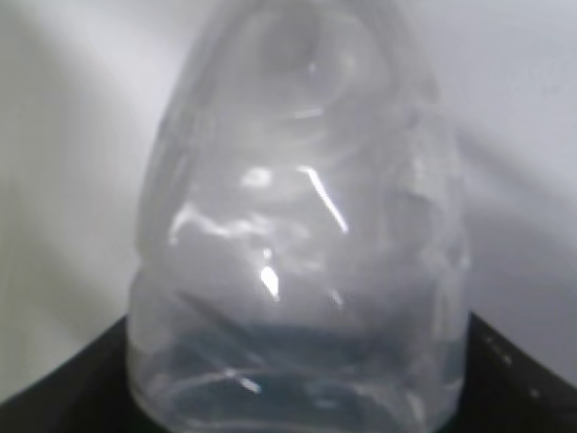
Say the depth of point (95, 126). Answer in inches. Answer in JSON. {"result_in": 5.2}
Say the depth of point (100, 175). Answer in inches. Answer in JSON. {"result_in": 5.3}
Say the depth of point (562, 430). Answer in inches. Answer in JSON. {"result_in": 2.8}
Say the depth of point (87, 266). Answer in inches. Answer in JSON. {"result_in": 5.5}
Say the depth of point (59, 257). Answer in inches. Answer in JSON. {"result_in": 5.5}
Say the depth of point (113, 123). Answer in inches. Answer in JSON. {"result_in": 5.2}
